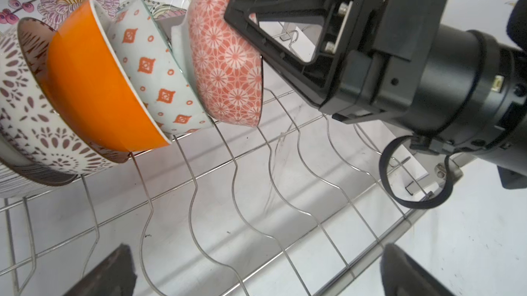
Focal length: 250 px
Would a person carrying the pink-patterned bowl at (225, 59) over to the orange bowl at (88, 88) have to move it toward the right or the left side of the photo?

left

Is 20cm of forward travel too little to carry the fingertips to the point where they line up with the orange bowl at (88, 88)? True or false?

false

